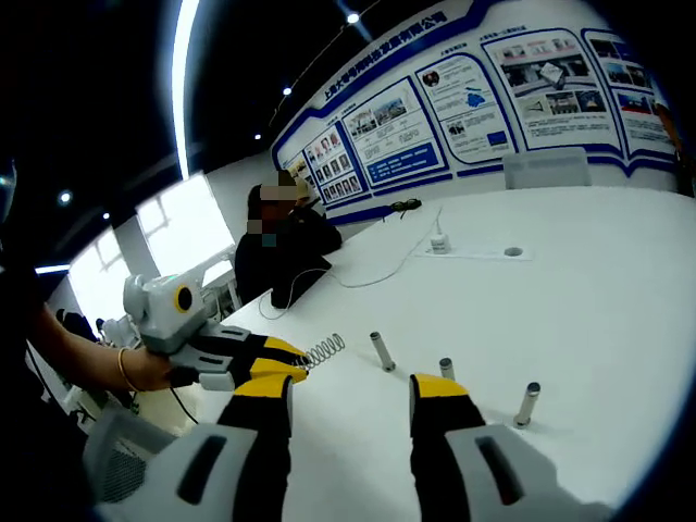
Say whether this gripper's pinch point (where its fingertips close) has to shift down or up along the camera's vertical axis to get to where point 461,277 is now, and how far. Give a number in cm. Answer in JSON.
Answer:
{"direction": "up", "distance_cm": 4.6}

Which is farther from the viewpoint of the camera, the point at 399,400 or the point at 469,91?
the point at 469,91

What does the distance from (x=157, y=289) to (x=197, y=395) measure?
0.332 meters

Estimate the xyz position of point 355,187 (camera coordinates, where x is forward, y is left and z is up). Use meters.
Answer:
(3.216, -0.044, 1.198)

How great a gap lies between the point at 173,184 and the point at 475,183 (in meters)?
5.080

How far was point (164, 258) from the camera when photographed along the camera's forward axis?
11.227 ft

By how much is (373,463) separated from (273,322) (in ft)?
1.405

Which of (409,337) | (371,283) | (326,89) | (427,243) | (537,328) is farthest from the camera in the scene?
(326,89)

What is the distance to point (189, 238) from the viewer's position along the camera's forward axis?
12.135 ft

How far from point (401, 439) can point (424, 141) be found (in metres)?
2.484

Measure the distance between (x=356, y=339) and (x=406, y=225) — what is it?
1.966 ft

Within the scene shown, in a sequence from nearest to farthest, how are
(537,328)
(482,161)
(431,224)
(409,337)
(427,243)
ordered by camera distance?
(537,328)
(409,337)
(427,243)
(431,224)
(482,161)

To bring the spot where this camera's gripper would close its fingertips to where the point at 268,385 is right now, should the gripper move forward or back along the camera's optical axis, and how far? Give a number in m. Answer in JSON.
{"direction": "back", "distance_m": 0.039}

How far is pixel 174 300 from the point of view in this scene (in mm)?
160

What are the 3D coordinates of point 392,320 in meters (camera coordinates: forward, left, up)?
(0.356, -0.064, -0.082)

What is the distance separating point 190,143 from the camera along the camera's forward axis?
2798 millimetres

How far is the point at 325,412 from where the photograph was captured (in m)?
0.233

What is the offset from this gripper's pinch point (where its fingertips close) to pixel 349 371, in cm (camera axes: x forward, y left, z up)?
(16.1, 0.7, -7.6)

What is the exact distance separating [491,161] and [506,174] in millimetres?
1151

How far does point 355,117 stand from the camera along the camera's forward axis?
8.038ft

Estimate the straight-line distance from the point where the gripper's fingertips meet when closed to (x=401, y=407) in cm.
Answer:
12.6

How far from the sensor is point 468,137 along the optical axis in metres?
1.665

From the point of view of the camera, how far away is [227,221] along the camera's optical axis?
4160 mm

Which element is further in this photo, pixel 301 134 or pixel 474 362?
pixel 301 134

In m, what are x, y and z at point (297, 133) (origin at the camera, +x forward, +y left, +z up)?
(3.390, 0.949, 2.361)

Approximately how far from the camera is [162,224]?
10.856 feet

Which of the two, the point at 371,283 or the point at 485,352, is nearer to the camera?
the point at 485,352
